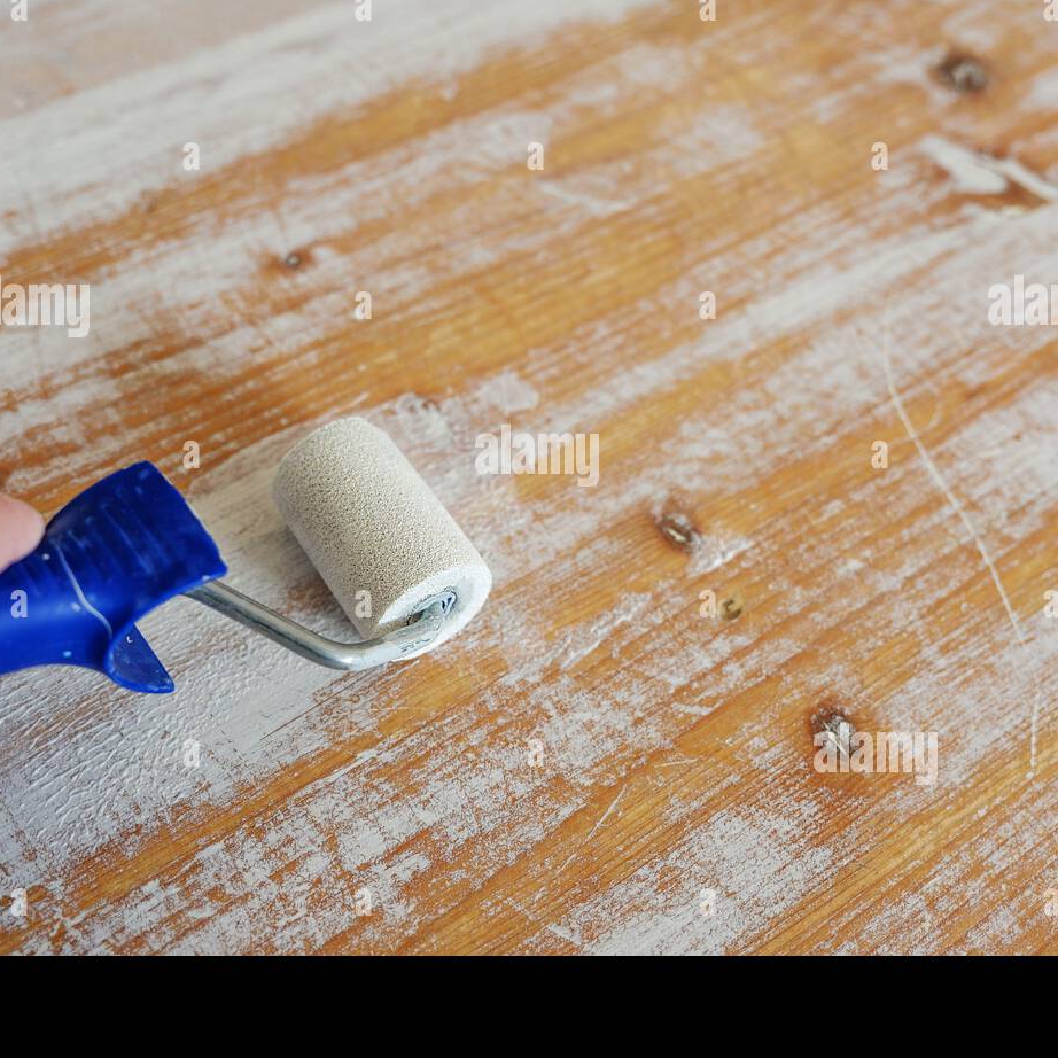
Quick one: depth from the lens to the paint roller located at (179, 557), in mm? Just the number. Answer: 372
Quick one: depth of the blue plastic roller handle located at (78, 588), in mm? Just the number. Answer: 366
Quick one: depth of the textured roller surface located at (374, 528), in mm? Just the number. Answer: 412
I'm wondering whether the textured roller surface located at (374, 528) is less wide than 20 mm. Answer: no
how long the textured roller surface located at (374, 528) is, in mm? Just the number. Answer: 62
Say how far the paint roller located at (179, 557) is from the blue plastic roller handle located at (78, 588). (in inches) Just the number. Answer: 0.9
